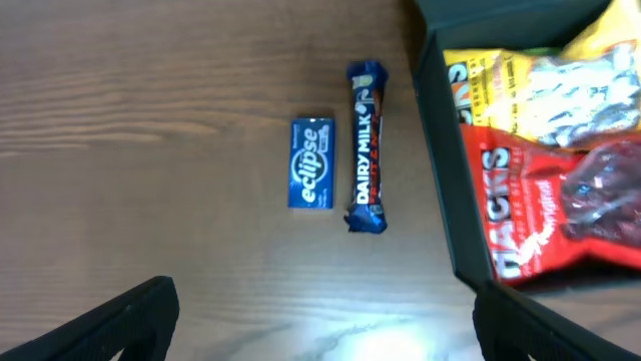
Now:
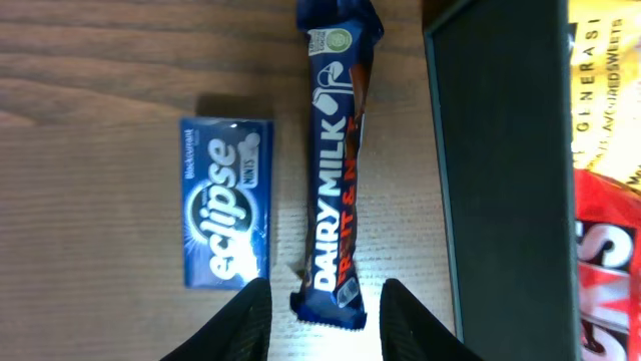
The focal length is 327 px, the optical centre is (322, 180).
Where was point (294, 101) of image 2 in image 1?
[345, 114]
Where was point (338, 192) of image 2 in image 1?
[368, 149]
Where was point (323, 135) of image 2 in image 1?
[359, 123]
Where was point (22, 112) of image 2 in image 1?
[212, 126]
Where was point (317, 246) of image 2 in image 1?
[358, 178]
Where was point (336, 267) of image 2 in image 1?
[368, 190]
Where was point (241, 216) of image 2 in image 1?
[319, 166]
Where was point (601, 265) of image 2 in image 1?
[496, 166]
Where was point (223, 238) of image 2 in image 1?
[309, 178]
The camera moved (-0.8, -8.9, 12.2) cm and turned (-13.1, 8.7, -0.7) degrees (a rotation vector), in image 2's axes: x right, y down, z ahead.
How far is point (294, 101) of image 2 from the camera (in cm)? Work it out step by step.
Match in image 1: (345, 114)
Lens distortion: small
Corrected for the turn = (345, 114) rotated by (13.1, -8.7, 0.7) degrees = (296, 31)
Parallax in y = 31 - 101 = -70 px
Pixels from centre = 31 - 180 = -149 px
Depth = (focal length * move down - pixels from centre * move ahead) / parallax = (327 * (-8.9) - (-149) * 12.2) / (-70) = (-2910.3 - (-1817.8)) / (-70) = -1092.5 / (-70) = 15.6 cm
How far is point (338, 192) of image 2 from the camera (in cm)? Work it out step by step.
Match in image 1: (368, 149)
Lens distortion: small
Corrected for the turn = (368, 149) rotated by (13.1, -8.7, 0.7) degrees = (320, 71)
Parallax in y = 71 - 192 = -121 px
Pixels from centre = 71 - 180 = -109 px
Depth = (focal length * move down - pixels from centre * move ahead) / parallax = (327 * (-8.9) - (-109) * 12.2) / (-121) = (-2910.3 - (-1329.8)) / (-121) = -1580.5 / (-121) = 13.1 cm
